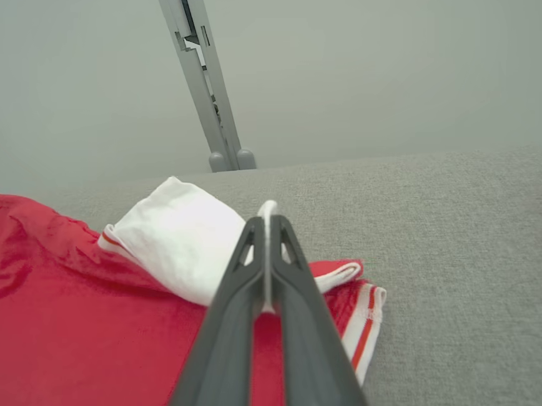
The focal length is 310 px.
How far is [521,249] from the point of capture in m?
0.207

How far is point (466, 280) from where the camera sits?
194 millimetres

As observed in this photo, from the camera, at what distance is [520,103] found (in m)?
0.584

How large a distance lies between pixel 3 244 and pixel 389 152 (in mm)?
661

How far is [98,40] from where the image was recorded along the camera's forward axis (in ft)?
1.982

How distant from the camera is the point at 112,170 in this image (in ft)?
2.630

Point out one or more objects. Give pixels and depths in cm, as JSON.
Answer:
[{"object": "white sleeve", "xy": [175, 240], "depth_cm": 15.0}]

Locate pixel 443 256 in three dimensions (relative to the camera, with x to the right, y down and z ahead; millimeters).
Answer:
(116, 36, 213)

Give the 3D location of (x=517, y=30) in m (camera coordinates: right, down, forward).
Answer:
(0.414, -0.289, 0.516)

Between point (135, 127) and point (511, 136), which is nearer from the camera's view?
point (511, 136)

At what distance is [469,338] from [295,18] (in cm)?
55.4

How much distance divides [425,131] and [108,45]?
67.3cm

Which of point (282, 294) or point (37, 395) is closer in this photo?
point (282, 294)

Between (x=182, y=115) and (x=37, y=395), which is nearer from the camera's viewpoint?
(x=37, y=395)

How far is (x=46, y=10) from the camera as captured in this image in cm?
57.9

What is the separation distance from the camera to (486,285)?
18.9cm

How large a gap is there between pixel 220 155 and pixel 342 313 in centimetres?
60.6

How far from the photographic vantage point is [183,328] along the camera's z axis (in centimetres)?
19.7
